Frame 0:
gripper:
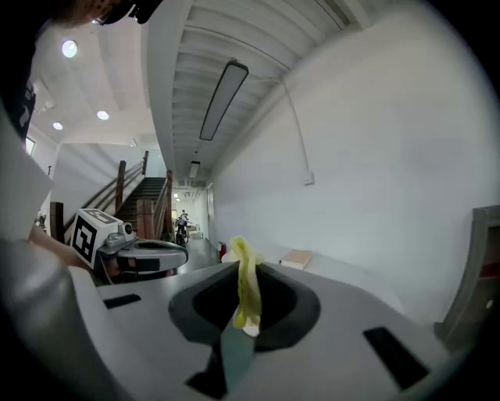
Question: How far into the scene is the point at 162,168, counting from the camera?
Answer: 4.56 metres

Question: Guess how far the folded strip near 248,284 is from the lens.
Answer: 0.09 metres

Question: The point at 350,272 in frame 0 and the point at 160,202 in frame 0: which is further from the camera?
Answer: the point at 160,202 in frame 0

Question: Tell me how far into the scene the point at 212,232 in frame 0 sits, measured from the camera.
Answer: 3.73 metres

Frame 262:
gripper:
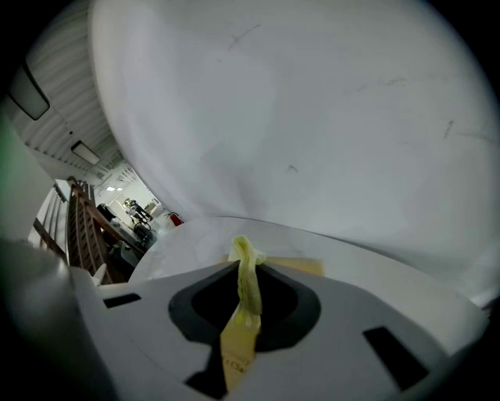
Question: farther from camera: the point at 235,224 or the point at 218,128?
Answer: the point at 235,224

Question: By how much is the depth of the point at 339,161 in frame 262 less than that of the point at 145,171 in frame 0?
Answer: 3.74 metres

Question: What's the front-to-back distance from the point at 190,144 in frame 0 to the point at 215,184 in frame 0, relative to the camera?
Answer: 0.95 metres

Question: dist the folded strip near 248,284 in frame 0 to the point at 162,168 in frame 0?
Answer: 6.24 metres

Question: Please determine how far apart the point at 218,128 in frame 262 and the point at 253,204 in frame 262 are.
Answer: 0.15 metres

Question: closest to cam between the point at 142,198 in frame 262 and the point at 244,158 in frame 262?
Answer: the point at 244,158 in frame 262

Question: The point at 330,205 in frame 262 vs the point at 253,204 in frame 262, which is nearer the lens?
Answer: the point at 330,205 in frame 262

